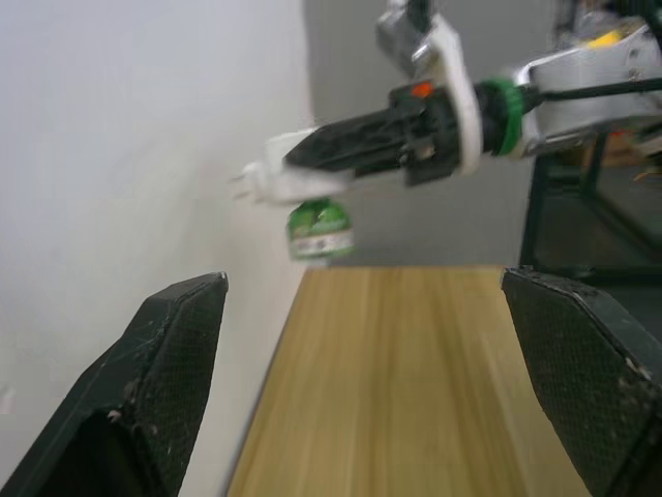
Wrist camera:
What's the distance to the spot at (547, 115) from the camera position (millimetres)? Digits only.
244
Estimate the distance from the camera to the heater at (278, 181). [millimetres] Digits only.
221
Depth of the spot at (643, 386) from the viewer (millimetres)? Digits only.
59
